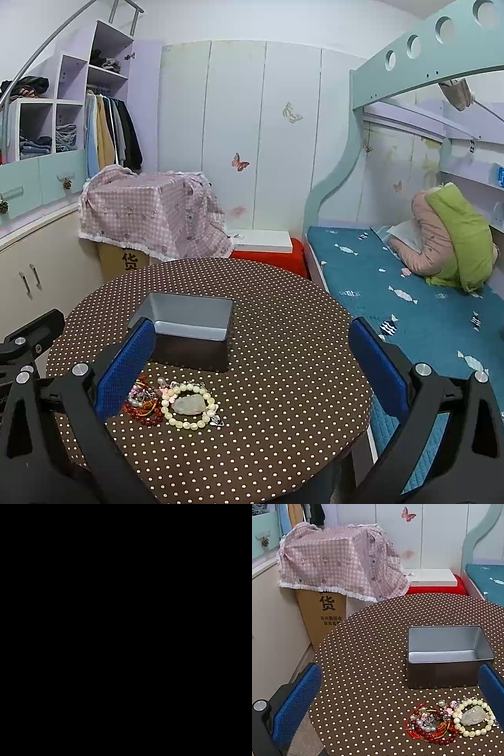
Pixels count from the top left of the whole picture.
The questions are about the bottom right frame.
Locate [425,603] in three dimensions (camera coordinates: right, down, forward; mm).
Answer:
(139, -78, 561)

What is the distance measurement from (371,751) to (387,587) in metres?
1.305

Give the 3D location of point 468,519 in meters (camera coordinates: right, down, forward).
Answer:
(0.754, -0.934, 1.334)

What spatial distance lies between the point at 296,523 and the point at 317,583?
466mm

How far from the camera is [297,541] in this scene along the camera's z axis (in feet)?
3.454

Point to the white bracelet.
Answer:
(475, 718)

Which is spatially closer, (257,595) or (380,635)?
(380,635)

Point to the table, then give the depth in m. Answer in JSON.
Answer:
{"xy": [368, 659], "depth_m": 0.399}

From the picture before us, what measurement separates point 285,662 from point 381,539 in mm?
1051

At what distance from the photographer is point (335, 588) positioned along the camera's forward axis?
1097 mm

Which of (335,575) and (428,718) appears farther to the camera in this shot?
(335,575)

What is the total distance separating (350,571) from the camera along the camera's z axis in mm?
992

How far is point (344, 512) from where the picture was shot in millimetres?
1446

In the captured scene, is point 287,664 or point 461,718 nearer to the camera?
point 461,718

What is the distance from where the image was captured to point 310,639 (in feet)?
4.684

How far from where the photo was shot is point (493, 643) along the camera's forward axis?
0.387 m

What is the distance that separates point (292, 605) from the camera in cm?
118.5

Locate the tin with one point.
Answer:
[448, 656]

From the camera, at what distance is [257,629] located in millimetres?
875

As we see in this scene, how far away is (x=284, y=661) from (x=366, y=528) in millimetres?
1032
